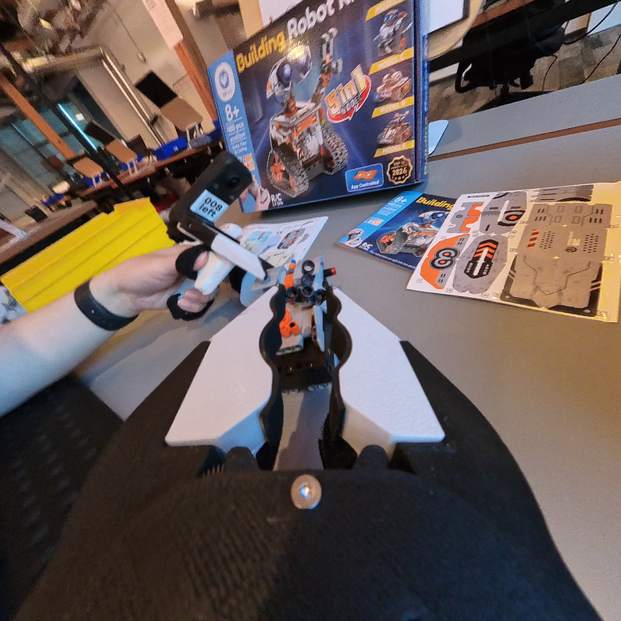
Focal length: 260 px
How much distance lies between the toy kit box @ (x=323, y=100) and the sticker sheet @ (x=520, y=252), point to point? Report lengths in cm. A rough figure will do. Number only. 30
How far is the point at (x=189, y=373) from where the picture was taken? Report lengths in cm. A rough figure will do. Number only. 8
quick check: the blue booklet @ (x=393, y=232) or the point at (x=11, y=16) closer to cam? blue booklet @ (x=393, y=232)
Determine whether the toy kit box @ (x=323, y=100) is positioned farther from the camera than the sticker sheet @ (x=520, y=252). Yes
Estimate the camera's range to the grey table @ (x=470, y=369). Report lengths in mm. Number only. 172
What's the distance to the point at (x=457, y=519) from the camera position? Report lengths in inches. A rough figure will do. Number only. 2
